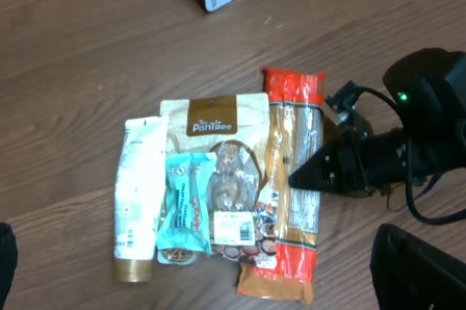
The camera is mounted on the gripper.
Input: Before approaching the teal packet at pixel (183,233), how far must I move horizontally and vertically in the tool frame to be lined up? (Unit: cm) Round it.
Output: Left 1 cm; down 24 cm.
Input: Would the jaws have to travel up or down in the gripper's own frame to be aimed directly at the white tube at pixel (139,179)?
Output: Down.
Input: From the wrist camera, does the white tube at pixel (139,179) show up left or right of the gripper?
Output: Left.
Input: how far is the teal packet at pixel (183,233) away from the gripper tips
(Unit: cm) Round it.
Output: 34 cm.
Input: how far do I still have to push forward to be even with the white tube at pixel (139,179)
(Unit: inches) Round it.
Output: 12 in.
